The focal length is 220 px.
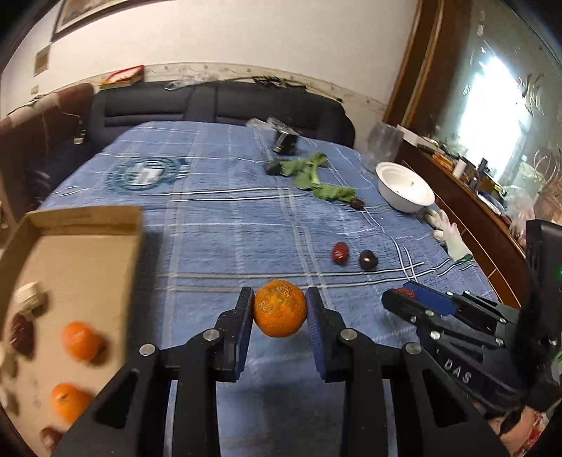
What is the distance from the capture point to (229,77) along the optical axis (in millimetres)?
1122

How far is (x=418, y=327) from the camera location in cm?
12.0

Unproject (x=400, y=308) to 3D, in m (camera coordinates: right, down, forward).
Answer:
(0.093, 0.055, 0.141)

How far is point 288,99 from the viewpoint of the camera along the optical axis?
1.108 metres

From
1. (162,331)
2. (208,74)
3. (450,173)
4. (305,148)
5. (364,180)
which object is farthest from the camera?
(208,74)

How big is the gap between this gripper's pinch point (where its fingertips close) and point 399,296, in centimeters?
9.7

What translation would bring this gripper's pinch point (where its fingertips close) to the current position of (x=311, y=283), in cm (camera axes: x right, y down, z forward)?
(3.4, 1.5, 9.5)

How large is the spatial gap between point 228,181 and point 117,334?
273 millimetres

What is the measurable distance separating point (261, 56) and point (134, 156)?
1.255m

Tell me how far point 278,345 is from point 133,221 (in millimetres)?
195

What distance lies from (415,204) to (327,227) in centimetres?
21.3

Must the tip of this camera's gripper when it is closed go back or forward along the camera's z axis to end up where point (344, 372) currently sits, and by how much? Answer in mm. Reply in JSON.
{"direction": "back", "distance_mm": 69}

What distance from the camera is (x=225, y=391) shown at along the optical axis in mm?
127

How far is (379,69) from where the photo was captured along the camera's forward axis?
1113mm

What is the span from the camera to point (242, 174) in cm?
36.4

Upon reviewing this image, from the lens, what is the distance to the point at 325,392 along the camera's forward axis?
139 millimetres

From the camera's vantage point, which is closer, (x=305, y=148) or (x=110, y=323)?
(x=110, y=323)

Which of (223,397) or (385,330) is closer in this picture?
(223,397)

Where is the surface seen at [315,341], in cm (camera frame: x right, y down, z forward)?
(1.5, 4.3, 8.1)

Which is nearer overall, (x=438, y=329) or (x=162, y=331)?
(x=438, y=329)

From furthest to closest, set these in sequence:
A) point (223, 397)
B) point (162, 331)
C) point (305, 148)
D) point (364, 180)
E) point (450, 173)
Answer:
point (450, 173) → point (305, 148) → point (364, 180) → point (162, 331) → point (223, 397)

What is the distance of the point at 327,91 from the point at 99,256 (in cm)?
157.7

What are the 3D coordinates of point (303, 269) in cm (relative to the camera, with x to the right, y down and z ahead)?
(2.6, 3.6, 23.7)

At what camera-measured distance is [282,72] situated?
1.142m

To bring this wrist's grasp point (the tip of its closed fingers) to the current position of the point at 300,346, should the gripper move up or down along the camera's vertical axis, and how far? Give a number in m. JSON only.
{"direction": "down", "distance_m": 0.060}

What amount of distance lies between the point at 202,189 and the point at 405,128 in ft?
3.944

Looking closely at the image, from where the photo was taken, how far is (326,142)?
619 millimetres
